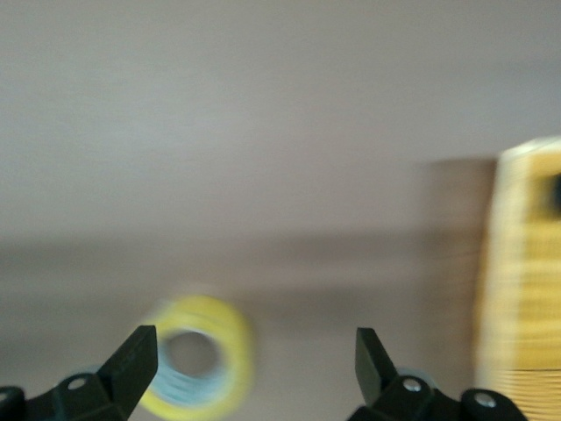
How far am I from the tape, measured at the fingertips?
238 mm
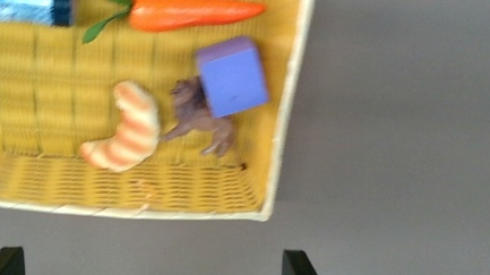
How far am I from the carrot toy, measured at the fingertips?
319 mm
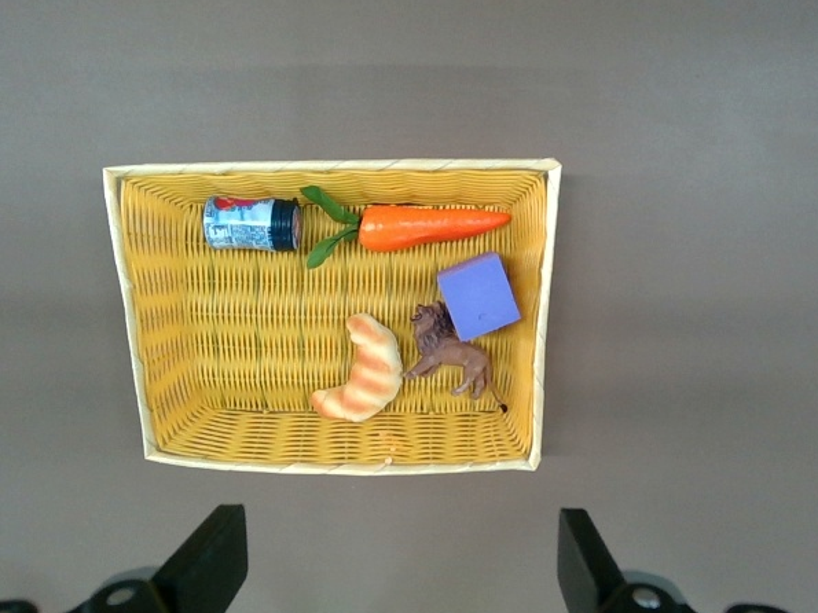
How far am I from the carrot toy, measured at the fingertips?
358 mm
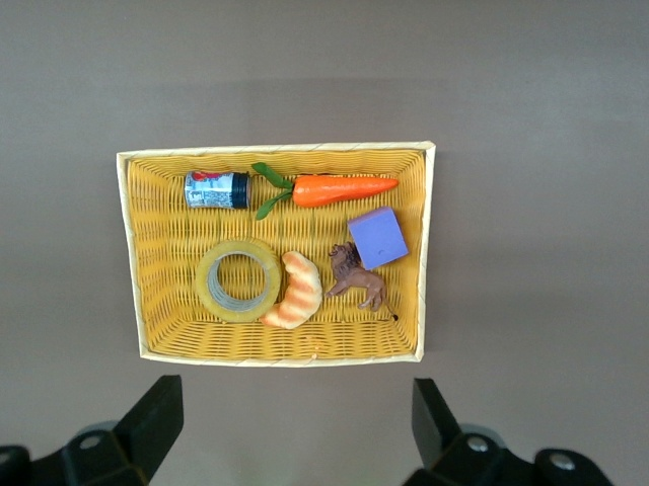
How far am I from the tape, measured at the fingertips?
383 mm
